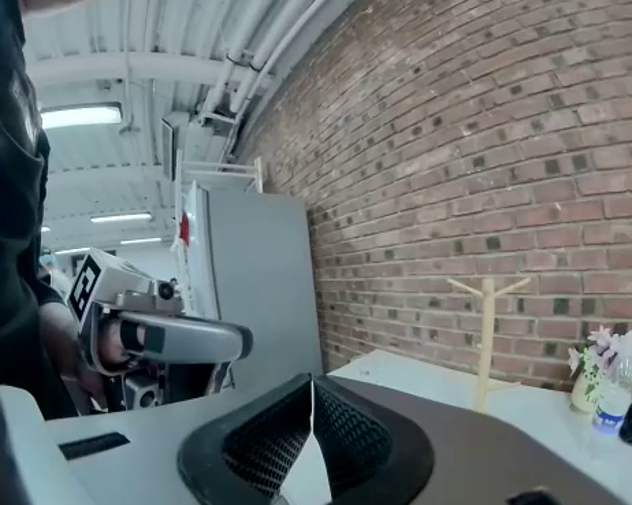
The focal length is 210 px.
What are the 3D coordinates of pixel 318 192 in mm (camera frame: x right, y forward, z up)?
(12, 1118, 330)

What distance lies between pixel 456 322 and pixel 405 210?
0.421 meters

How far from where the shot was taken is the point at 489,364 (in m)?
0.284

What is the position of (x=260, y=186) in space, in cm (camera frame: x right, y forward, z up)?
(-42.9, 156.5, 51.7)

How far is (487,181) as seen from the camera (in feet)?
1.608

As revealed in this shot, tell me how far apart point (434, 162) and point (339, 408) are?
2.483ft

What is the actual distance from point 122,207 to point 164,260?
1369mm

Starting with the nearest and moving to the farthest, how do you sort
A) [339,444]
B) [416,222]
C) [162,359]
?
[339,444], [162,359], [416,222]

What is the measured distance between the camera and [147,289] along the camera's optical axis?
0.568 feet

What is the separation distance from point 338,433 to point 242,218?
89.5 cm

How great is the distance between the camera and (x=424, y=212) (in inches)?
25.98

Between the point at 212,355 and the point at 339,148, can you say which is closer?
the point at 212,355

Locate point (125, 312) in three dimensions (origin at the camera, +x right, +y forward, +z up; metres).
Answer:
(-0.154, 0.126, -0.045)

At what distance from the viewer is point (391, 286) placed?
2.538ft

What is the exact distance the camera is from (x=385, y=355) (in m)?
0.765

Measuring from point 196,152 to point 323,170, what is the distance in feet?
6.371

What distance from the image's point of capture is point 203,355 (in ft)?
0.396

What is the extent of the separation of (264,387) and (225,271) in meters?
0.561

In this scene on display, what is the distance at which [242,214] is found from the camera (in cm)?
87.6

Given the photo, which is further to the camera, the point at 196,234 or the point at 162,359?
the point at 196,234

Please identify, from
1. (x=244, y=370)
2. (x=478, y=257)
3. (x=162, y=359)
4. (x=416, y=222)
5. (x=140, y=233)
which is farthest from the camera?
(x=140, y=233)

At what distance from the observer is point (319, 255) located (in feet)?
3.731

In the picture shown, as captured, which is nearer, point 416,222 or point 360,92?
point 416,222
